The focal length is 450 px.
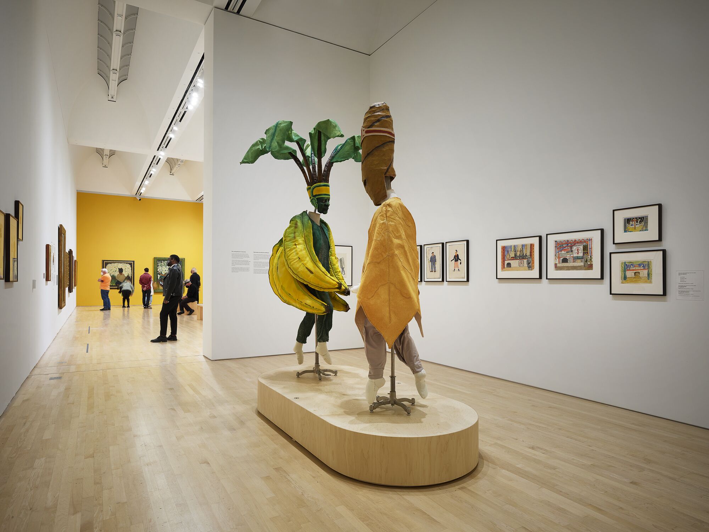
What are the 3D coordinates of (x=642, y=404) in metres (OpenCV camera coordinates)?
(2.95, 1.42, 4.60)

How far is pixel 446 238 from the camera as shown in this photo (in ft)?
23.8

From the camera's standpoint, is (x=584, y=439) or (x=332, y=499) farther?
(x=584, y=439)

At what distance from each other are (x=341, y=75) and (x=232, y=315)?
5.22m

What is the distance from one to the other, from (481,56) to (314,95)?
3.32 metres

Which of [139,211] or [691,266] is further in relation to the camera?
[139,211]

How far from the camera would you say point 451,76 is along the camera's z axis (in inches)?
284

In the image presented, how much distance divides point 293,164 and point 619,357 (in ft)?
19.3

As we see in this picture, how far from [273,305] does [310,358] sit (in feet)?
4.18

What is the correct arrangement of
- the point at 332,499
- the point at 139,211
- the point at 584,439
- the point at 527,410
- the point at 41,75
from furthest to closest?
1. the point at 139,211
2. the point at 41,75
3. the point at 527,410
4. the point at 584,439
5. the point at 332,499

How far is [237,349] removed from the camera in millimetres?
7574

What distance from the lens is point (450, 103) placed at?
722 centimetres

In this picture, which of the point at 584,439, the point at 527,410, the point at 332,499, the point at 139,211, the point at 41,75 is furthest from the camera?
the point at 139,211

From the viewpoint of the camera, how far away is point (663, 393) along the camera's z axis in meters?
4.43

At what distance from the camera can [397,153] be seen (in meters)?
8.33

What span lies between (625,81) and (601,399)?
3.46 metres

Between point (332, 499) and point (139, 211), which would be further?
point (139, 211)

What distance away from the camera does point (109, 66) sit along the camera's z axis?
11680 mm

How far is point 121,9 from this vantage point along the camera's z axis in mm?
8648

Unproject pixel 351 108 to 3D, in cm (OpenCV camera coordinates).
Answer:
(-6, -320, 913)

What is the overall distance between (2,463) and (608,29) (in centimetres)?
694

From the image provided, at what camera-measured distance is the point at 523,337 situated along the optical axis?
5.88 m

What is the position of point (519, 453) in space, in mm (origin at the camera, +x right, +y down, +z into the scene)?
(1294, 1467, 3516)
